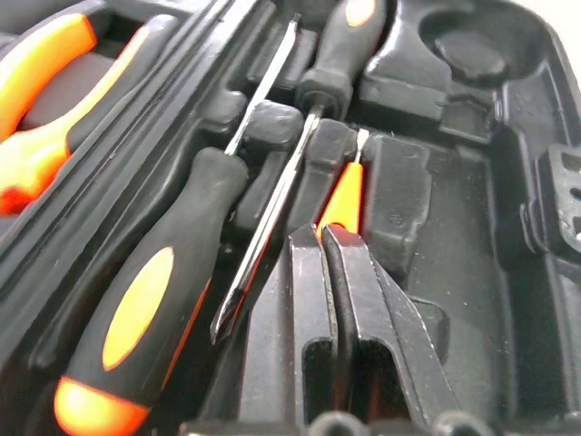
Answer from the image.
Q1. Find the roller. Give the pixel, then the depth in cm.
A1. I can't find the roller in this picture.

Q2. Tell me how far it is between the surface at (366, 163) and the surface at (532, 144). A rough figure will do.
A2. 6 cm

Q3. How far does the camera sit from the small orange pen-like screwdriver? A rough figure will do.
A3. 11 cm

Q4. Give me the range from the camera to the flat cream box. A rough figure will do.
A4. The camera can't see the flat cream box from here.

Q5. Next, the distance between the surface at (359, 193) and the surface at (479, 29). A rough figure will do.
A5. 13 cm

